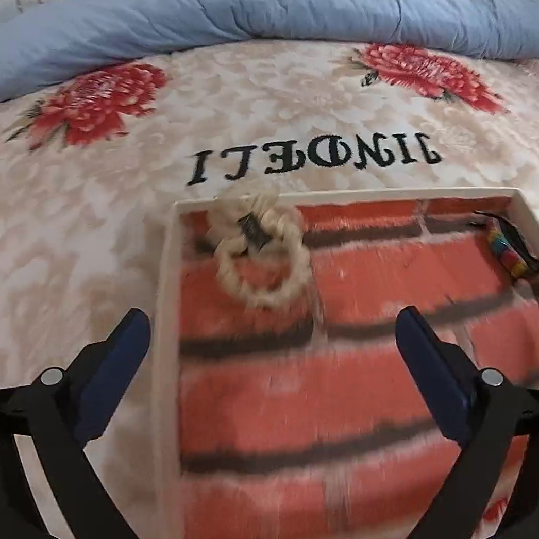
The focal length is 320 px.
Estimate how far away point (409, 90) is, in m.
0.413
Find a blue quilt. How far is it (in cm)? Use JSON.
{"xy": [452, 11], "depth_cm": 49.9}
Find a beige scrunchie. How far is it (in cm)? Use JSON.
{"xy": [235, 202], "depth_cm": 23.0}
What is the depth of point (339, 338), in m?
0.200
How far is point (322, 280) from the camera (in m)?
0.228
